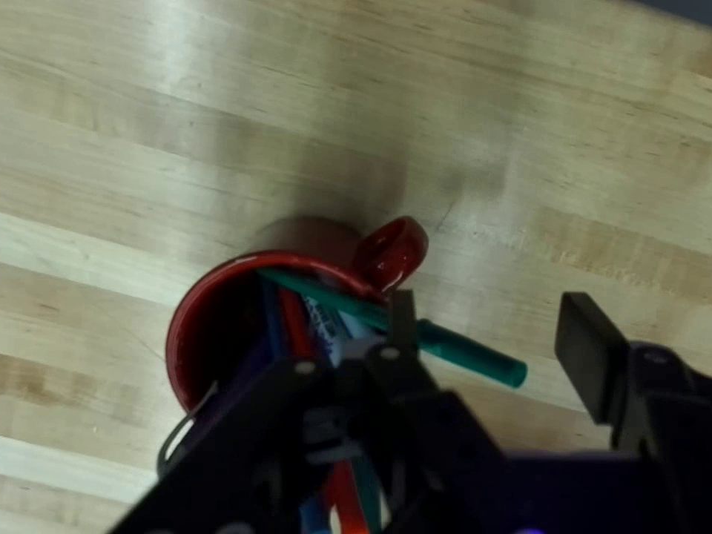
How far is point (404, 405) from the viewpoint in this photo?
0.320 ft

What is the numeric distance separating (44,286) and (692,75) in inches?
13.32

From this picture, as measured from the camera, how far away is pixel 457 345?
165mm

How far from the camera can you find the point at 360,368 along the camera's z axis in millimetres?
125

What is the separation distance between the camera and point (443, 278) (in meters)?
0.28

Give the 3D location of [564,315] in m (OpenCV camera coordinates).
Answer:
(0.064, 0.015, 0.163)

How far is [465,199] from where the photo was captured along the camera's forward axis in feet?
0.88

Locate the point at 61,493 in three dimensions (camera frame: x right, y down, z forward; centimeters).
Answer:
(-17.4, 13.5, 33.6)

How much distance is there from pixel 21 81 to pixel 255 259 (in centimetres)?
16.1

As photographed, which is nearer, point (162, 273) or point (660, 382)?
point (660, 382)

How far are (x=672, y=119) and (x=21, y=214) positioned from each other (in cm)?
32.3

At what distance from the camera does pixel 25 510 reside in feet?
1.12

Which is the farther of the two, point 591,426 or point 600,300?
point 591,426

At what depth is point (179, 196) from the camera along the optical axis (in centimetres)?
27.6

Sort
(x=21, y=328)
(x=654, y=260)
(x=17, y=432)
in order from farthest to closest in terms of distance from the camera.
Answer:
(x=17, y=432) > (x=21, y=328) > (x=654, y=260)

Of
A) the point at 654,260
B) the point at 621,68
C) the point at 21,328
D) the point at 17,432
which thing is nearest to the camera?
the point at 621,68

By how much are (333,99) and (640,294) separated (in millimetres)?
188

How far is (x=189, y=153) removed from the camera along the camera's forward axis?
27.0cm

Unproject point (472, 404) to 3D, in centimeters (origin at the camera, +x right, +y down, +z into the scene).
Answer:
(6.6, 7.8, 30.5)

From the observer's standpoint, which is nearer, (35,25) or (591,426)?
(35,25)

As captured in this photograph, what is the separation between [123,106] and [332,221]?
11.1 centimetres

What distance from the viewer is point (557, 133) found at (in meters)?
0.26

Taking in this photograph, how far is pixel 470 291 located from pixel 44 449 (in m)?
0.26
